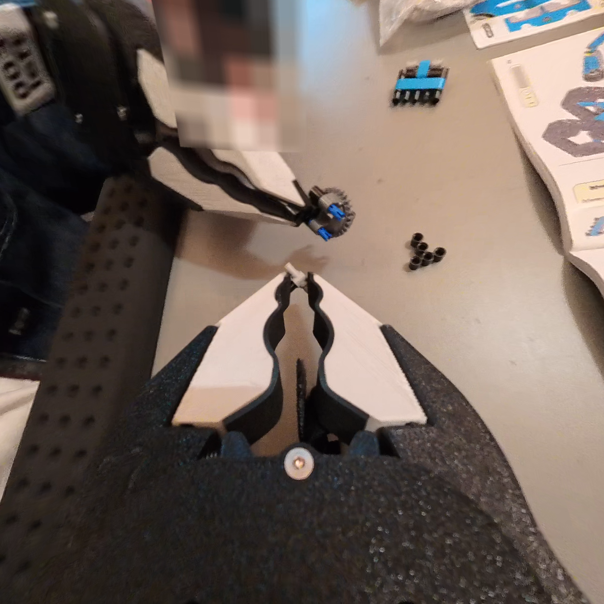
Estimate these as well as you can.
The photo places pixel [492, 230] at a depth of 17.3 cm.
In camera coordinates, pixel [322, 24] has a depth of 29.3 cm.
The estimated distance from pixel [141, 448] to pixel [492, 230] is 21.9 cm.
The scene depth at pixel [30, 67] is 13.3 cm.
